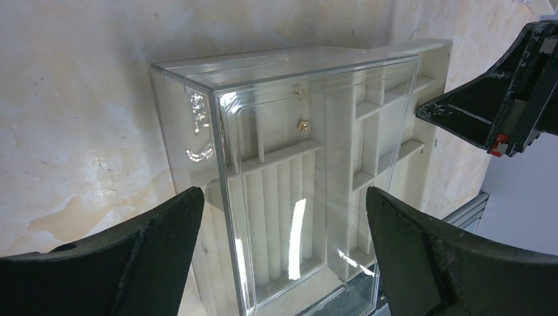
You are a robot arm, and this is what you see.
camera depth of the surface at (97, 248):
72 mm
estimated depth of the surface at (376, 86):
230 mm
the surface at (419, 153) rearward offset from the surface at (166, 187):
97 mm
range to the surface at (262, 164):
216 mm
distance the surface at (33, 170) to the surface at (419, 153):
333 mm
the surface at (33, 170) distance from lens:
165 mm
